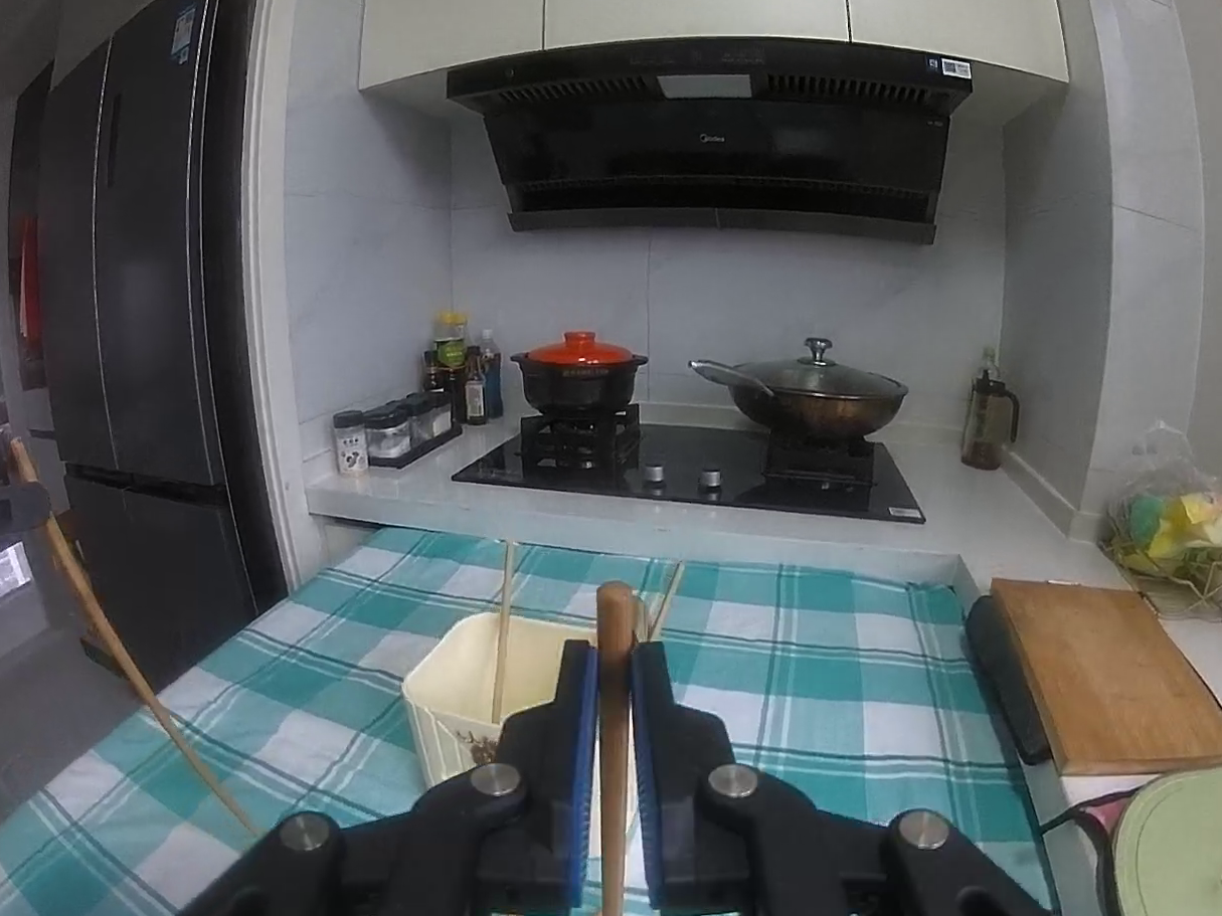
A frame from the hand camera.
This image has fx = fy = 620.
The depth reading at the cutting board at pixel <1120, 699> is 38 cm.
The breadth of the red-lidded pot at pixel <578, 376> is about 20 cm.
